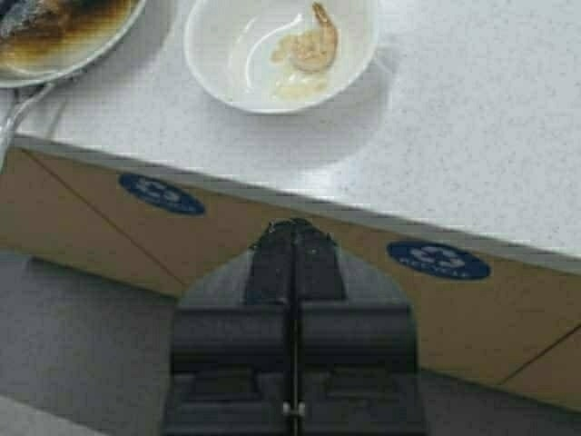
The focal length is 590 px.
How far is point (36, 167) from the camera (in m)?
0.60
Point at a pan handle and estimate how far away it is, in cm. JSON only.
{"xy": [24, 97], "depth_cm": 46.7}
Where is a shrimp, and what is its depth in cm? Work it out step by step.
Pixel: (313, 52)
Endpoints: (303, 70), (330, 19)
Size in the image = sqrt((330 - 303)**2 + (70 - 19)**2) = 58 px
Actual size ~ 4.4 cm
Depth = focal length * actual size / size in the image = 590 * 4.4 / 58 = 44.8 cm
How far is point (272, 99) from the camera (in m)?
0.43
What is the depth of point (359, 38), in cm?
42.3
